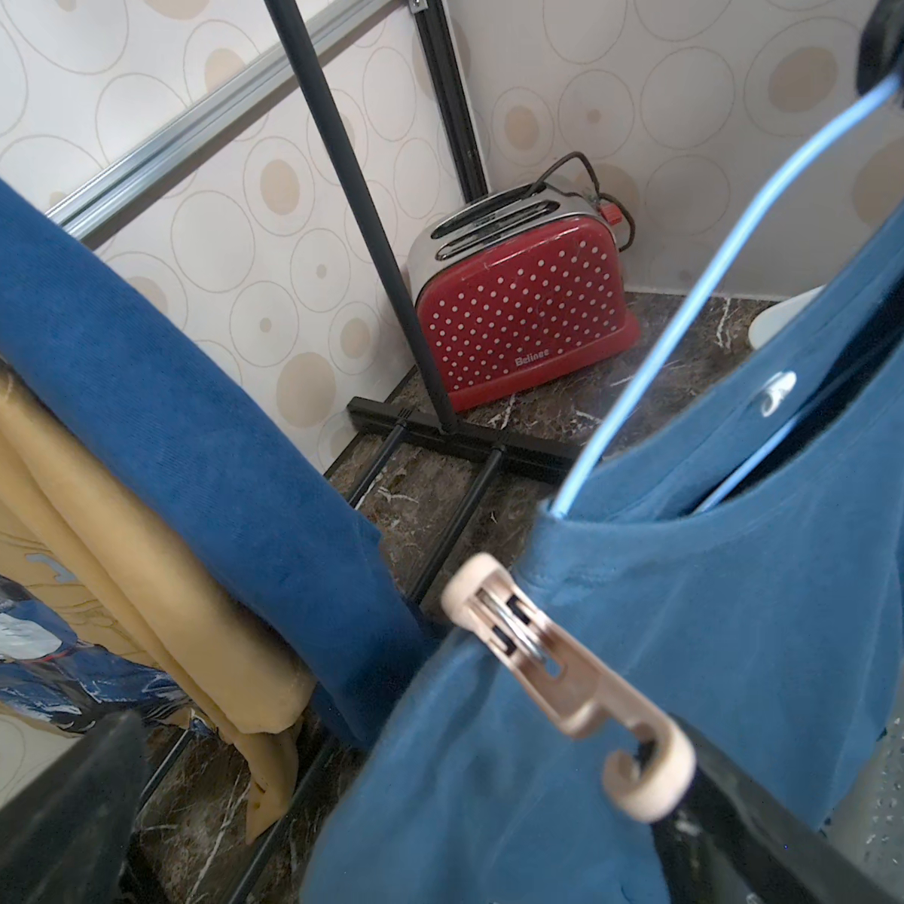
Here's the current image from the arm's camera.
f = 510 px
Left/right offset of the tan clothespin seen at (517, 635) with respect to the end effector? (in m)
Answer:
0.026 to the right
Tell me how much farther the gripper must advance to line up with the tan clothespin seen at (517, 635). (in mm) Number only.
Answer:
16
